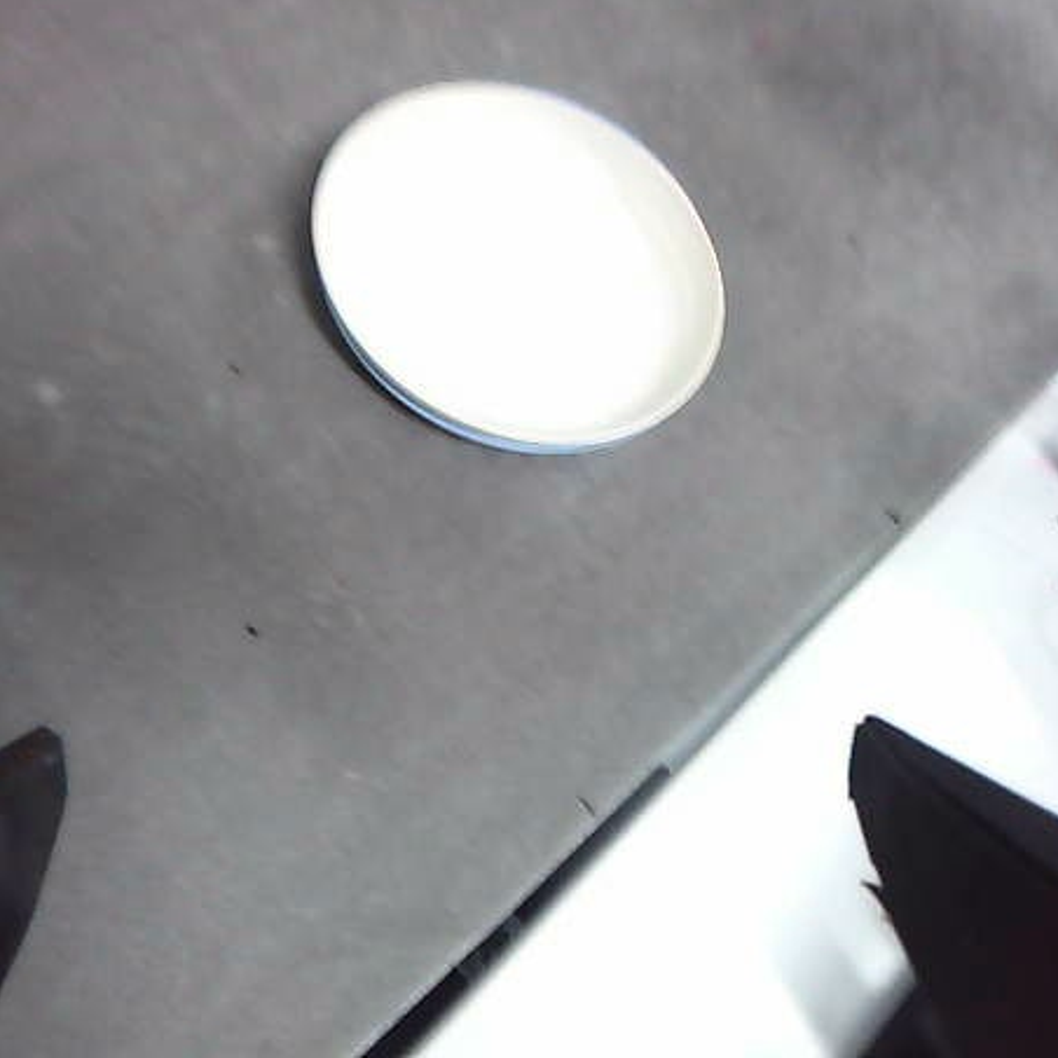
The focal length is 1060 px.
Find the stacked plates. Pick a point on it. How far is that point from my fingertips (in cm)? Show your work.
Where the fingertips would meet: pixel (471, 752), depth ≈ 12.3 cm
Stacked plates: pixel (516, 263), depth ≈ 52.8 cm
Ahead = object depth - fingertip depth = 52.8 - 12.3 = 40.5 cm
Right of the fingertips ≈ 2.6 cm
Down from the fingertips ≈ -14.6 cm
Distance = sqrt(ahead^2 + right^2 + down^2) = sqrt(40.5^2 + 2.6^2 + (-14.6)^2) = 43.1 cm
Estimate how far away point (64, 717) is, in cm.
41.9
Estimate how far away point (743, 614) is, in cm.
49.7
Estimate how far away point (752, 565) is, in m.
0.507
